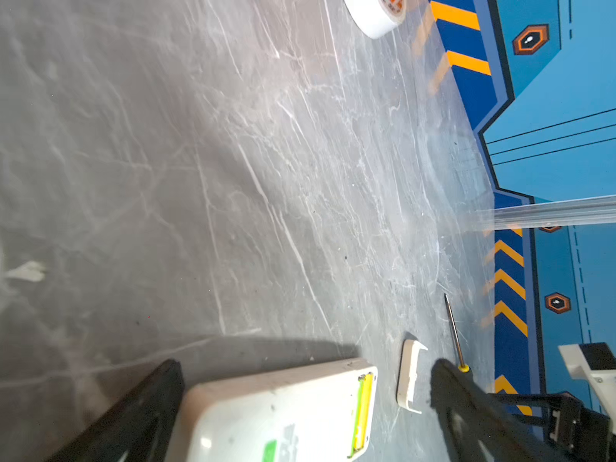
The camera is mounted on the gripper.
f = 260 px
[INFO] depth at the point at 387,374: 22.7 centimeters
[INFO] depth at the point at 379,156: 24.4 centimeters
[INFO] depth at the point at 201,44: 12.3 centimeters
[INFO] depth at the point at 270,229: 14.6 centimeters
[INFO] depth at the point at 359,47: 23.2 centimeters
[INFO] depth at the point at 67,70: 8.8 centimeters
